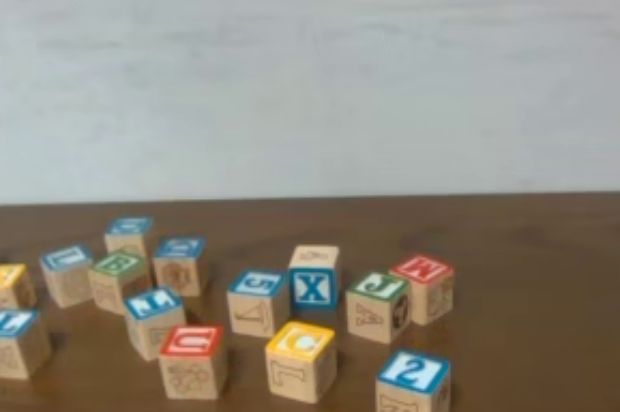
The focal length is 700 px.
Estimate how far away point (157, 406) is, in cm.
38.5
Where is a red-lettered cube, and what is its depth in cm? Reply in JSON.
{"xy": [194, 359], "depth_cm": 37.4}
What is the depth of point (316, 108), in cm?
58.5
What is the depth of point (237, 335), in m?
0.439
